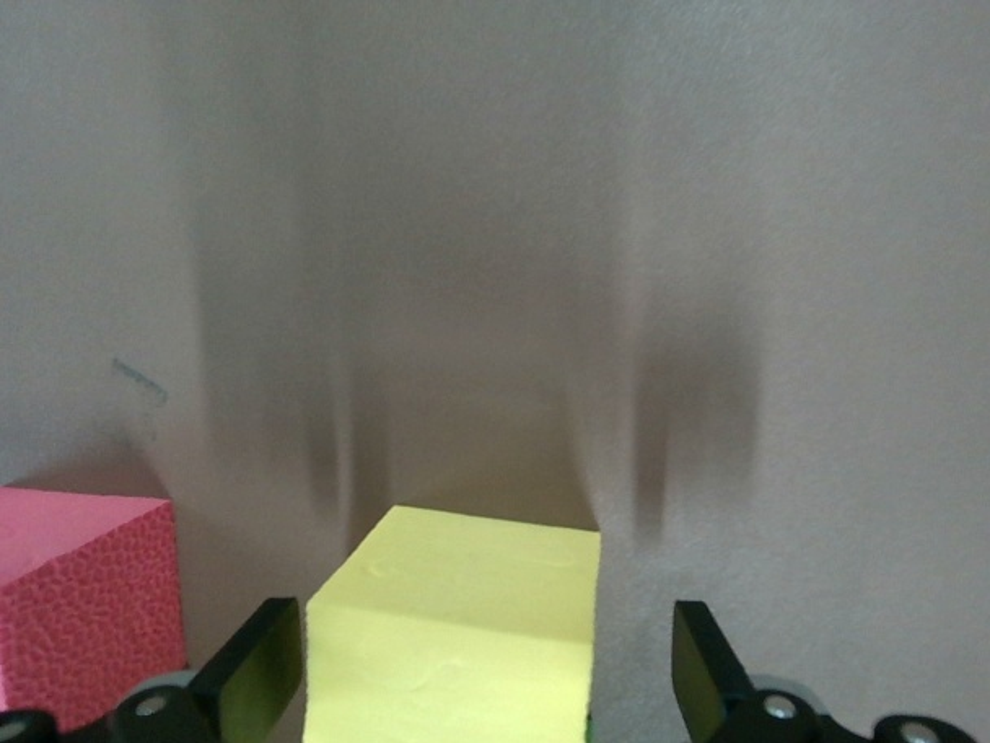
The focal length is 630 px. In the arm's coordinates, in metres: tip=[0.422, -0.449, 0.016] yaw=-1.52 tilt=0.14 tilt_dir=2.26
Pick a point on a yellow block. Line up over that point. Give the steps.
Yellow block: pixel (450, 634)
Spot straight below the gripper: (486, 636)
Gap right in the picture ≈ 0.000 m
Gap up in the picture ≈ 0.022 m
Picture right, in the arm's axes = (cos(yaw), sin(yaw)) = (cos(-1.52), sin(-1.52)) = (0.051, -0.999)
Picture up, in the arm's axes = (-sin(yaw), cos(yaw)) = (0.999, 0.051)
Move = gap right × picture right + gap up × picture up = 0.000 × (0.051, -0.999) + 0.022 × (0.999, 0.051) = (0.022, 0.001) m
Goal = tip + move = (0.422, -0.449) + (0.022, 0.001) = (0.444, -0.448) m
Length of the move = √(0.022² + 0.001²) = 0.022 m
Lined up before the move (within 0.02 m)? 0.022 ≥ 0.02, so no
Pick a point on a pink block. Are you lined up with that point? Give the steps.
Pink block: pixel (88, 562)
Spot straight below the gripper: (486, 636)
Gap right in the picture ≈ -0.106 m
Gap up in the picture ≈ 0.019 m
Picture right, in the arm's axes = (cos(yaw), sin(yaw)) = (cos(-1.52), sin(-1.52)) = (0.051, -0.999)
Picture up, in the arm's axes = (-sin(yaw), cos(yaw)) = (0.999, 0.051)
Move = gap right × picture right + gap up × picture up = -0.106 × (0.051, -0.999) + 0.019 × (0.999, 0.051) = (0.014, 0.107) m
Goal = tip + move = (0.422, -0.449) + (0.014, 0.107) = (0.436, -0.342) m
Length of the move = √(0.014² + 0.107²) = 0.108 m
Lined up (within 0.02 m)? 0.108 ≥ 0.02, so no
